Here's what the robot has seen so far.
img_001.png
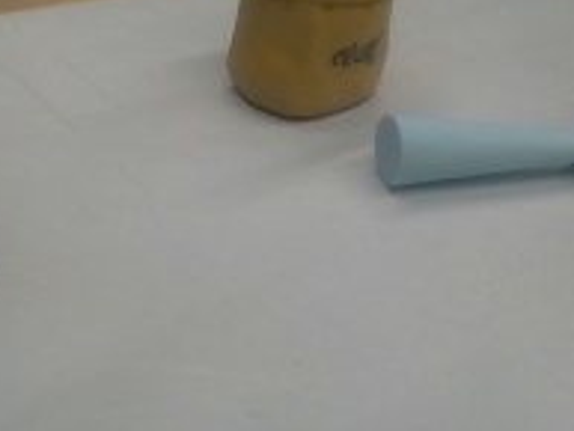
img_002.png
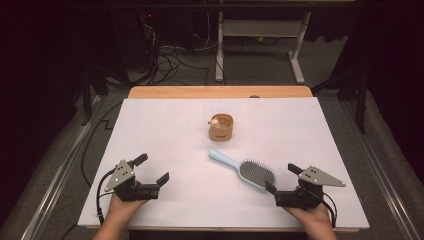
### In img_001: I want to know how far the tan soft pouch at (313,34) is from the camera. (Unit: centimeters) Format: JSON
{"result_cm": 29.7}

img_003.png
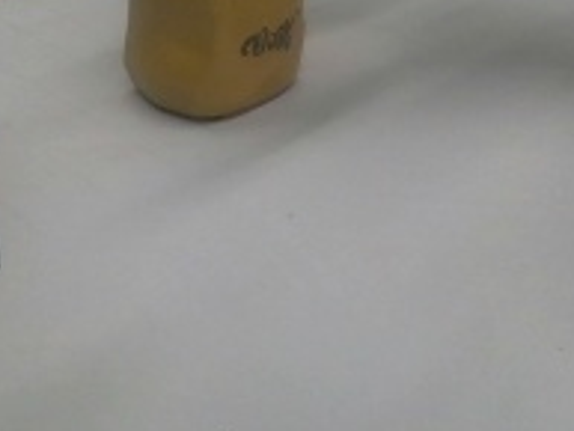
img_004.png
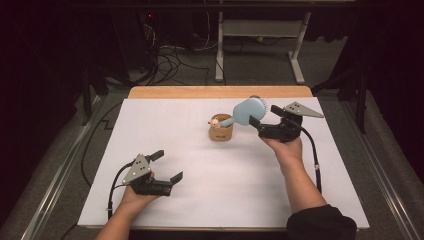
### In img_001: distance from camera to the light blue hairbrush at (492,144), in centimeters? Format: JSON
{"result_cm": 28.2}

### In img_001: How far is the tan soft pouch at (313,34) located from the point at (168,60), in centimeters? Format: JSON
{"result_cm": 10.8}

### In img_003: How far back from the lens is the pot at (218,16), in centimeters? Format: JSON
{"result_cm": 25.4}

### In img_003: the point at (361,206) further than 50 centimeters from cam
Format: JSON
{"result": false}

